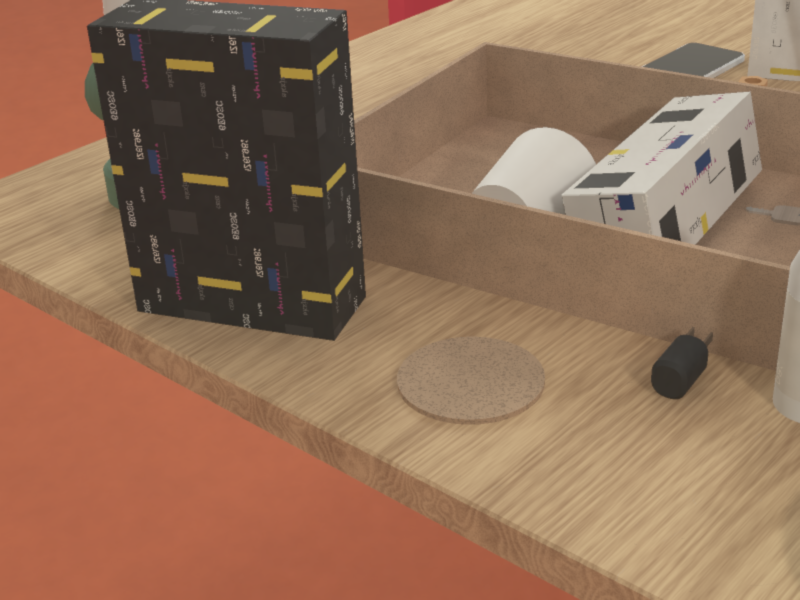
Question: Depth to the charger @ [680, 365], please.
Answer: 75.9 cm

Question: How far is the box @ [674, 169] from where the picture was taken?
Answer: 87.7 cm

Question: Is the coaster @ [471, 380] or the spot at [759, 117] the nearer one?
Answer: The coaster @ [471, 380]

Question: Work out whether the spot at [620, 46] or the spot at [71, 193] is the more distant one.
Answer: The spot at [620, 46]

Question: Report the point-to-point distance between the charger @ [680, 365] and the coaster @ [471, 380].
Answer: 13.3 cm

Question: How much is the distance from the spot at [71, 193] to the box @ [674, 169]?
Answer: 53.0 cm

